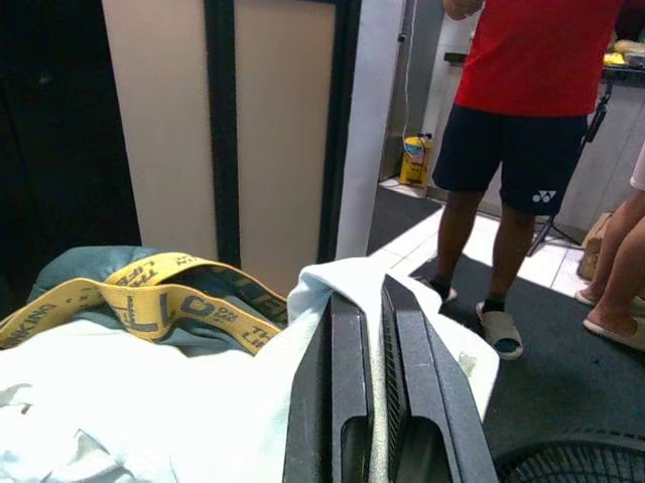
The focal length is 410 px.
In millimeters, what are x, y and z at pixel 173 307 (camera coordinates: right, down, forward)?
(-82, 38, 229)

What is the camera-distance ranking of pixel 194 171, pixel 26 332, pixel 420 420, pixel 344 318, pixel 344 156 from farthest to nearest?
pixel 344 156, pixel 194 171, pixel 26 332, pixel 344 318, pixel 420 420

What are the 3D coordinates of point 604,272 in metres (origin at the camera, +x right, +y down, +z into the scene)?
(0.978, 0.111, 1.394)

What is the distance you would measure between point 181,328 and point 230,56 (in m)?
0.699

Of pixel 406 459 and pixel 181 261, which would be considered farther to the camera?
pixel 181 261

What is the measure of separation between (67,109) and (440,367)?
40.8cm

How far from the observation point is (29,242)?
37.2cm

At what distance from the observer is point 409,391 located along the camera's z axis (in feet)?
0.230

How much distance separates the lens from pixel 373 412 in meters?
0.070

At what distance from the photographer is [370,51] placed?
40.85 inches

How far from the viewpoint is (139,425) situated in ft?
0.535

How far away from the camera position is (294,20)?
2.843 feet

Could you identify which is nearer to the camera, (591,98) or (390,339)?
(390,339)

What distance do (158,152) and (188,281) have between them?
0.610 m

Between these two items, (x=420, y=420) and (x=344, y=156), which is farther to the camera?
(x=344, y=156)

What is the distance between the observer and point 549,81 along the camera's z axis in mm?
969

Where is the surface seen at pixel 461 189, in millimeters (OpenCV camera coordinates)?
(416, -148, 1205)

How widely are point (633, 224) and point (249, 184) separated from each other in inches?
48.35

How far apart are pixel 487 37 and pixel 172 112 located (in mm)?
790

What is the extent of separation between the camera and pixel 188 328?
0.233 m

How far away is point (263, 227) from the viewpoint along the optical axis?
1007 millimetres

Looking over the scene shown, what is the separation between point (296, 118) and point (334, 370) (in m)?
0.942

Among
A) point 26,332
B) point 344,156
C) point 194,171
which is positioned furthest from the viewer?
point 344,156
